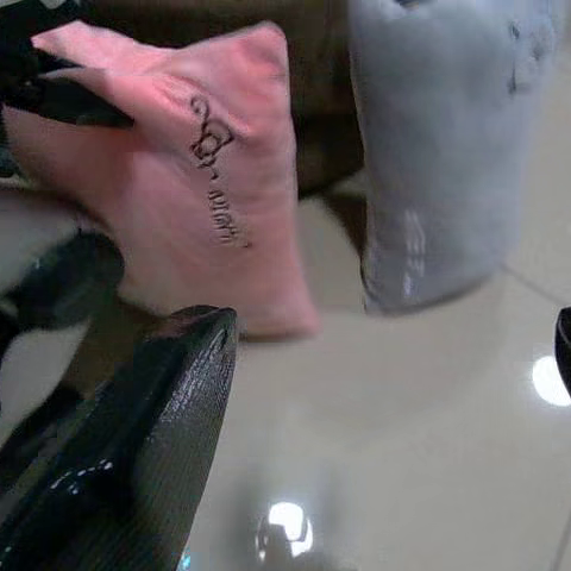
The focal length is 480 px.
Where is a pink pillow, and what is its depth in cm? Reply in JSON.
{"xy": [182, 168], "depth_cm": 38.1}
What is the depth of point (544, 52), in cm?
50.4
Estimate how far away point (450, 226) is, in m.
0.58
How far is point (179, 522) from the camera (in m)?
0.07
